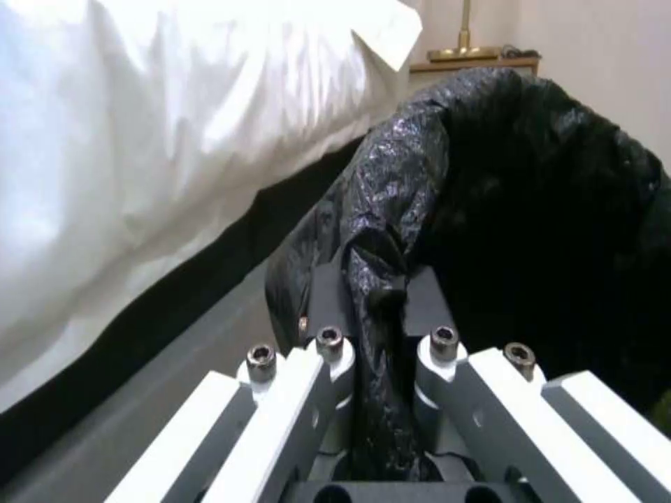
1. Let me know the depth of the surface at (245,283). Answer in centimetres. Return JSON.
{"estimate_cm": 57.3}
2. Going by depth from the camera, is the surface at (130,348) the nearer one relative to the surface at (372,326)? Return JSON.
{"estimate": false}
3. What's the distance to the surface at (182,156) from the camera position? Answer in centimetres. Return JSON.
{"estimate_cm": 35.9}
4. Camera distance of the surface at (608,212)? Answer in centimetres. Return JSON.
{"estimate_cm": 18.5}
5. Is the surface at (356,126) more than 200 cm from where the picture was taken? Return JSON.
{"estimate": false}
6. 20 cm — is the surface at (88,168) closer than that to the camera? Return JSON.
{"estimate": false}
